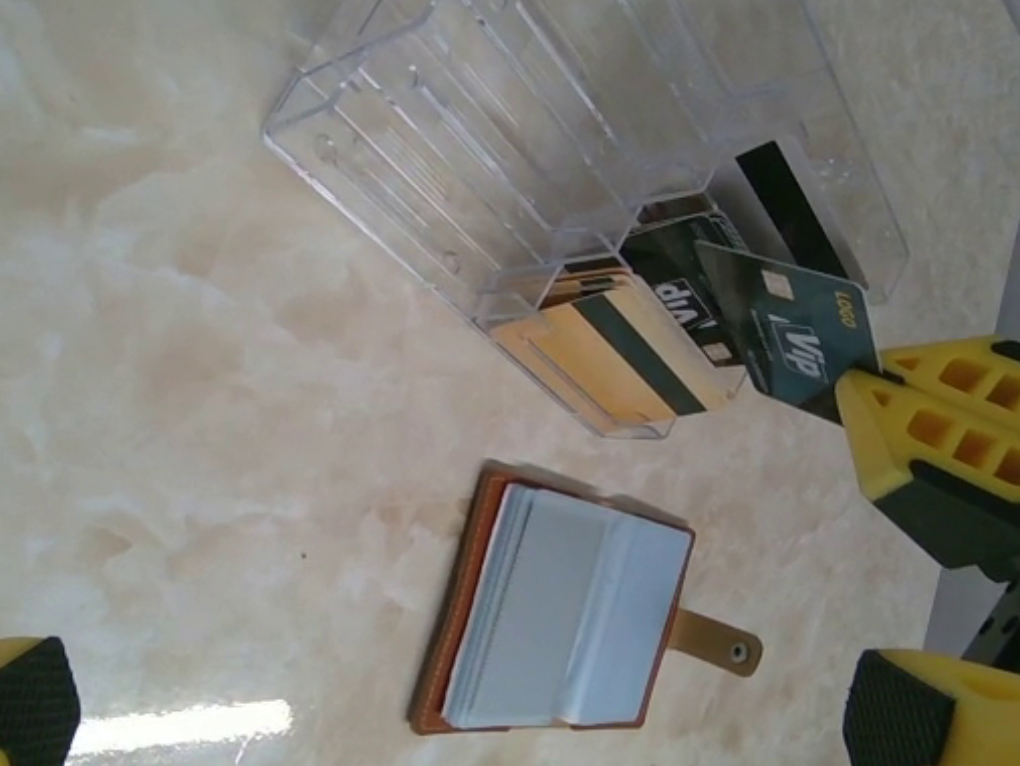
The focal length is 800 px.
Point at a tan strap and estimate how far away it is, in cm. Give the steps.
Position in the image: (702, 637)
Endpoints: (674, 626), (758, 660)
Size in pixels = sqrt((758 - 674)^2 + (660 - 626)^2) = 91 px
True size ≈ 4.4 cm
Distance = focal length * true size / size in pixels = 800 * 4.4 / 91 = 38.7 cm
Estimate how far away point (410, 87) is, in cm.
25.8
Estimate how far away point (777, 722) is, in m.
0.522
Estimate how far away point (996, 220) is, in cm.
66.5
